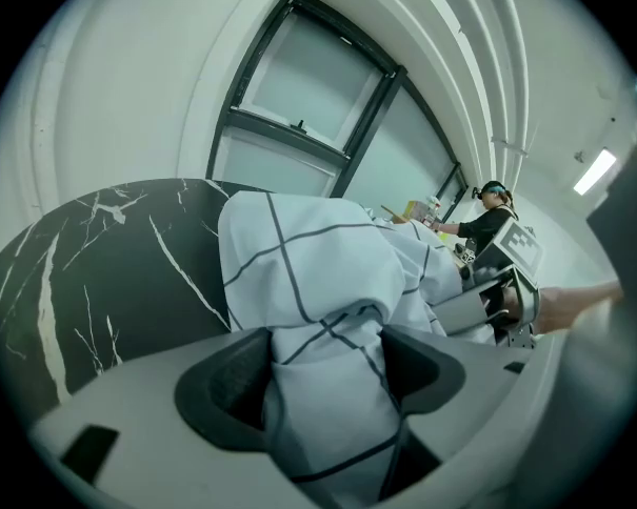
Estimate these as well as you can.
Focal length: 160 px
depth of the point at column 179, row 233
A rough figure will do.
about 163 millimetres
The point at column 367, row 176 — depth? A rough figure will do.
about 1257 millimetres
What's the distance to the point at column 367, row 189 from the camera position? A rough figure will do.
about 1360 millimetres
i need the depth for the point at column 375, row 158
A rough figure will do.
about 1158 millimetres
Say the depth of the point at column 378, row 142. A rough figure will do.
about 1061 millimetres
